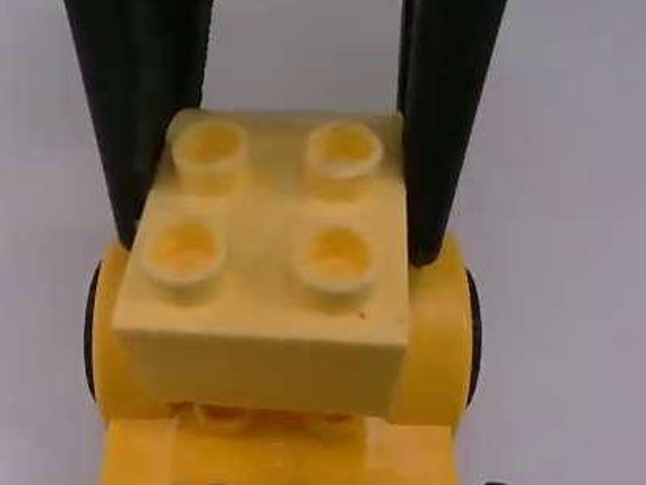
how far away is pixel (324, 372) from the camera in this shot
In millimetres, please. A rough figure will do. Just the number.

70

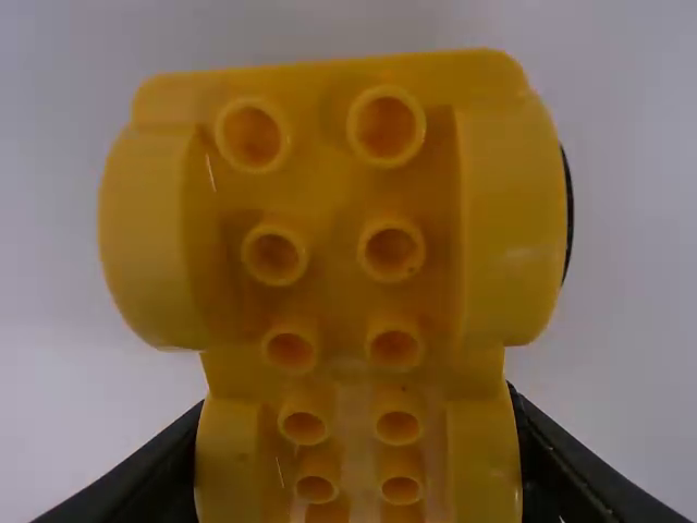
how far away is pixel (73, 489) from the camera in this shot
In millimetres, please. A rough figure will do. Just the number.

180

